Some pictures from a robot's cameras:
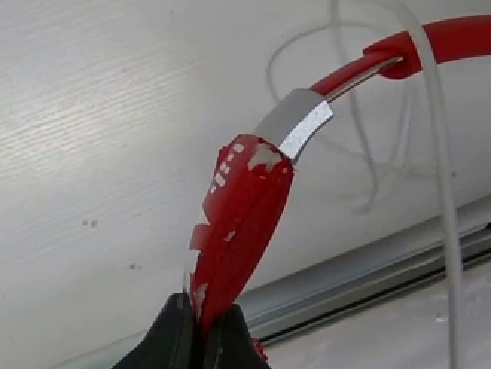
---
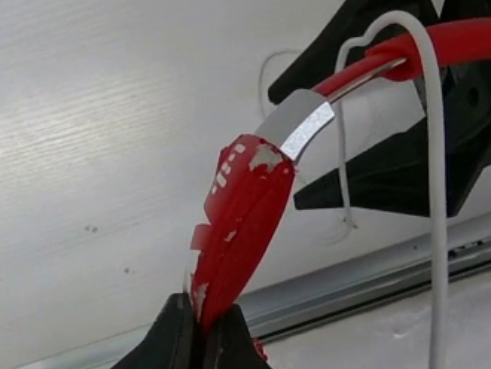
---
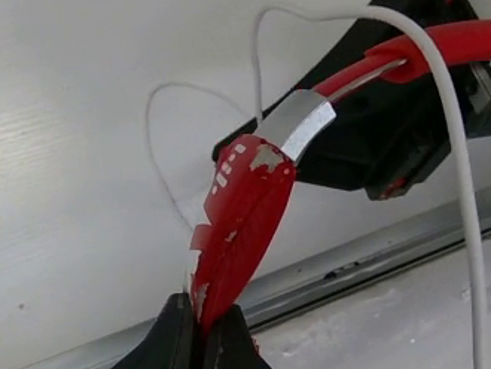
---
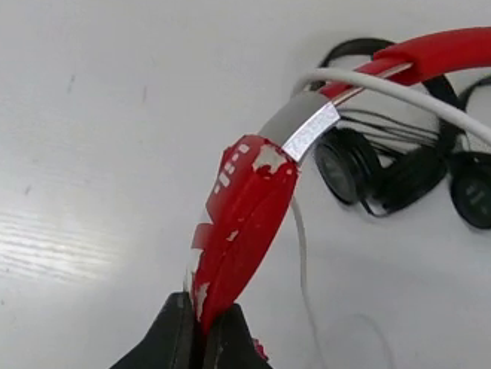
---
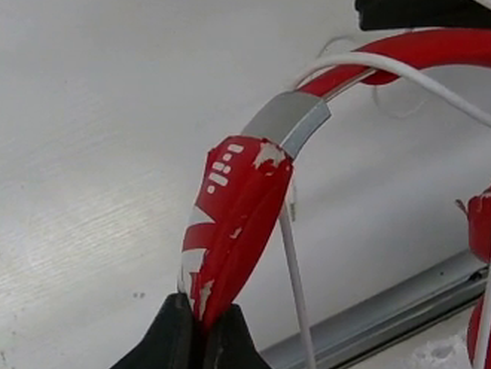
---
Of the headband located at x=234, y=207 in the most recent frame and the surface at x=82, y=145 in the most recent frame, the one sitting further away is the surface at x=82, y=145 in the most recent frame.
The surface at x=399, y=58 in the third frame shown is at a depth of 131 millimeters.
